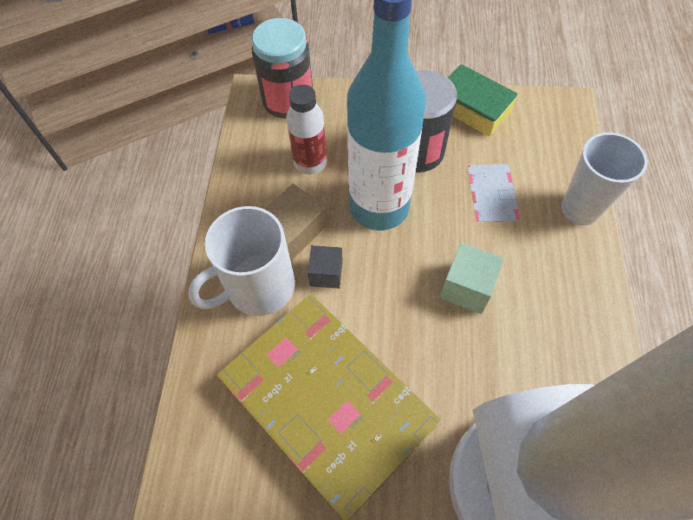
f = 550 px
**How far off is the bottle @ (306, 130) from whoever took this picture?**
25.3 inches.

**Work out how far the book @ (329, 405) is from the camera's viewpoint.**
21.5 inches.

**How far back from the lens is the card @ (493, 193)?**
27.5 inches.

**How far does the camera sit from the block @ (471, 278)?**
23.2 inches.

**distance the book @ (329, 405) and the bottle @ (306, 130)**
12.2 inches.

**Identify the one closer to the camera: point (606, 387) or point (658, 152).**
Point (606, 387).

